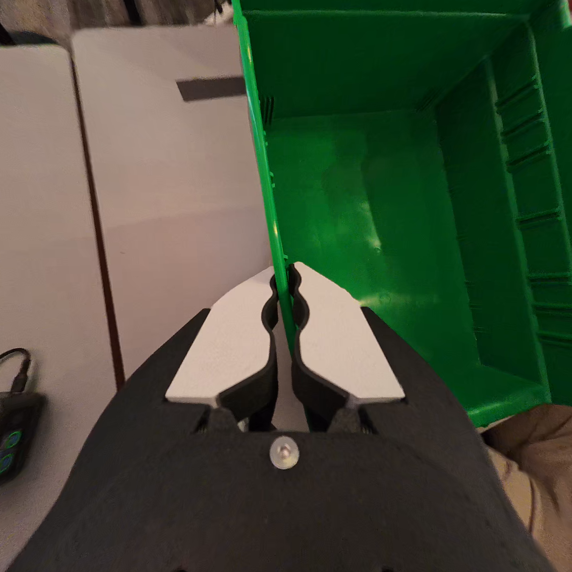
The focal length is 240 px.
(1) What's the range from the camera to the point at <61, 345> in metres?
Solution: About 0.263 m
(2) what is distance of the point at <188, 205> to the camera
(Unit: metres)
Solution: About 0.327 m
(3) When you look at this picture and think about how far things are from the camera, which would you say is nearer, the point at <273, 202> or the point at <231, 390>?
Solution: The point at <231, 390>
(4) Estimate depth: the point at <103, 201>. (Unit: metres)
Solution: About 0.312 m
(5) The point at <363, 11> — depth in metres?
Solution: About 0.148 m
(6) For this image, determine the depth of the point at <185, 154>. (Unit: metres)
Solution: About 0.352 m
